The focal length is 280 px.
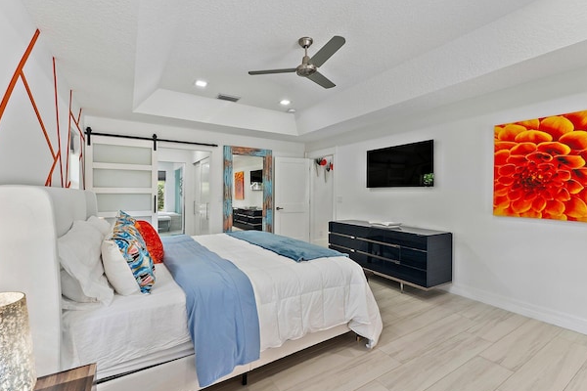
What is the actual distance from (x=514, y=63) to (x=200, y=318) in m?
3.17

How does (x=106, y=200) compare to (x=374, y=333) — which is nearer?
(x=374, y=333)

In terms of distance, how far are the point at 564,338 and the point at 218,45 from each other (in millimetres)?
4109

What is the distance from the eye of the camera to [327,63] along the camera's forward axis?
3163 mm

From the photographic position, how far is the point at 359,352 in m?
2.23

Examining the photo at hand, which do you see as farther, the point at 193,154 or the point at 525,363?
the point at 193,154

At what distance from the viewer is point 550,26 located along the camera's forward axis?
2.19 metres

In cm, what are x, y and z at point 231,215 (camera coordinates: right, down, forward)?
(-119, 38, 530)

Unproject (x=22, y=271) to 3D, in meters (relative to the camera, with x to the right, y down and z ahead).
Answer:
(-1.17, 0.33, 1.19)

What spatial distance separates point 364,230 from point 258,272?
2.45 meters

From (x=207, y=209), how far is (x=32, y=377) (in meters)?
4.57

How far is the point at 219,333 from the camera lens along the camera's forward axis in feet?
5.31

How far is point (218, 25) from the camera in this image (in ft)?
7.89

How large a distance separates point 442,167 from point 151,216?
4.39 meters

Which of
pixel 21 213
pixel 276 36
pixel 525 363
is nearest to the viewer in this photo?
pixel 21 213

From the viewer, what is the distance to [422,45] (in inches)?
110

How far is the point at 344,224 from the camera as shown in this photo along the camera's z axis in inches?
175

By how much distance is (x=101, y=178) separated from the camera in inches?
163

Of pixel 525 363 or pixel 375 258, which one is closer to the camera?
pixel 525 363

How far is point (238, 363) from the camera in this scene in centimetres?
167

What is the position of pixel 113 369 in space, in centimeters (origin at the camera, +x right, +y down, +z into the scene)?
(-93, 89, 143)

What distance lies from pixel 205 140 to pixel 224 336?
405 cm

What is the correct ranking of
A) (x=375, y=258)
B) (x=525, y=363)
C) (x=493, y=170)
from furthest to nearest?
(x=375, y=258) > (x=493, y=170) > (x=525, y=363)
